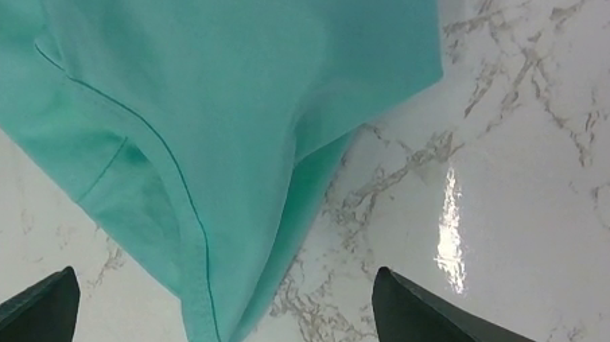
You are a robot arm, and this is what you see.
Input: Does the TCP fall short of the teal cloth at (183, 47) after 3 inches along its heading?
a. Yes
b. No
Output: a.
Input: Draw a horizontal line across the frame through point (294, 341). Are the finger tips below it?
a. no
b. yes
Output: a.
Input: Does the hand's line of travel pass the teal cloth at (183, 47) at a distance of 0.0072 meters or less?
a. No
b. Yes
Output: a.
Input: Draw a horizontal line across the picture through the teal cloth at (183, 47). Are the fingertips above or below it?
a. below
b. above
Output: a.
